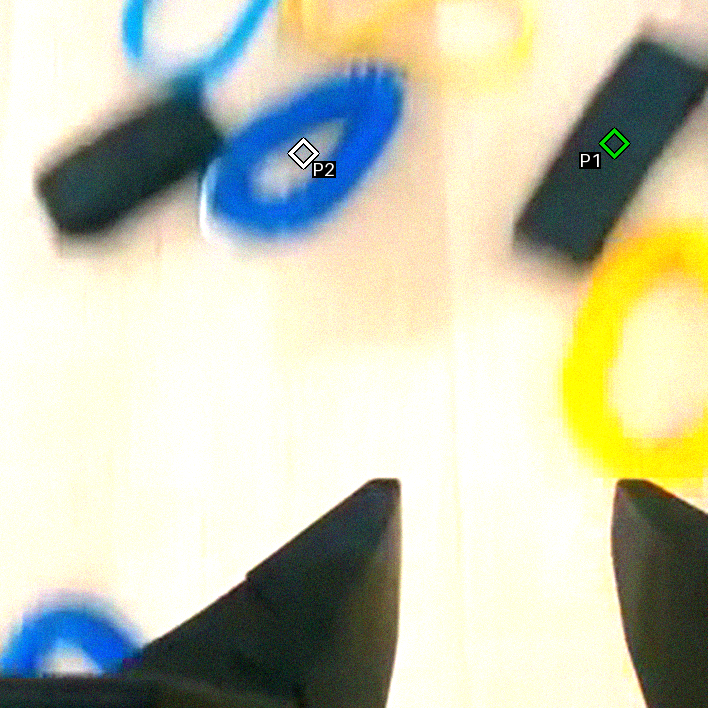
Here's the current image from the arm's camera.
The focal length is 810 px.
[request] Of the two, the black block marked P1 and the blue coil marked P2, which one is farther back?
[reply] blue coil
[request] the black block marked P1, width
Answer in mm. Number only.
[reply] 21
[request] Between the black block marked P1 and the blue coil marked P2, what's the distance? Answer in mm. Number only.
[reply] 84
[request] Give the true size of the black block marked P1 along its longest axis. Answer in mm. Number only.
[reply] 54
